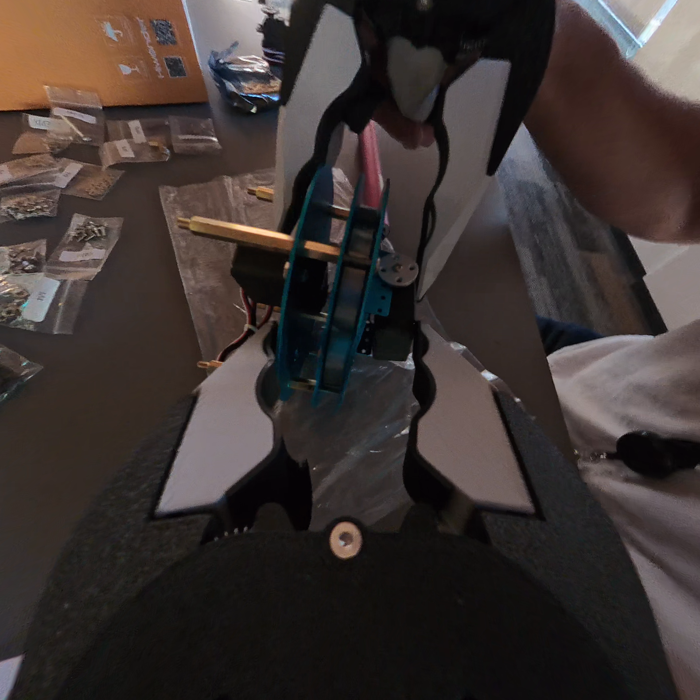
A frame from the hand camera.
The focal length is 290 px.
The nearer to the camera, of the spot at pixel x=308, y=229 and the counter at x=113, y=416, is the spot at pixel x=308, y=229.
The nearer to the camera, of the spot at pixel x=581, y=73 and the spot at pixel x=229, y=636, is the spot at pixel x=229, y=636.
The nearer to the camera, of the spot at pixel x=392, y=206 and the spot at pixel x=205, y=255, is the spot at pixel x=205, y=255.
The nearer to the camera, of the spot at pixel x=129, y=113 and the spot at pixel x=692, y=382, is the spot at pixel x=692, y=382.
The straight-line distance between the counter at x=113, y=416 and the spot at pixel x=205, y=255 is 0.133 meters.
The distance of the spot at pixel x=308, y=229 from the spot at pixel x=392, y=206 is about 0.202 meters.
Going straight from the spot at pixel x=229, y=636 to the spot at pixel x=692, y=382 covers 0.306 meters.
